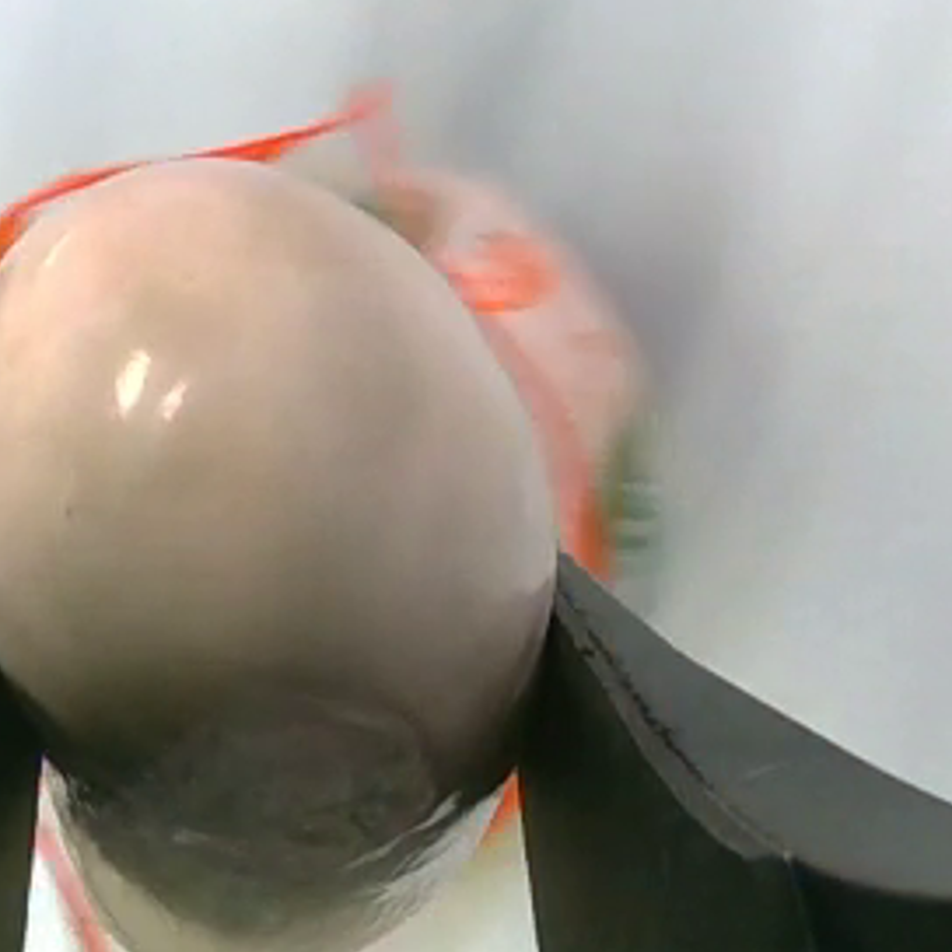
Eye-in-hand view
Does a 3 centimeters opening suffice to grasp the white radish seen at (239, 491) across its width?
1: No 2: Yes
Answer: 1
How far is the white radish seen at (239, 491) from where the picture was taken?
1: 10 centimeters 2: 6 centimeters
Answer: 1
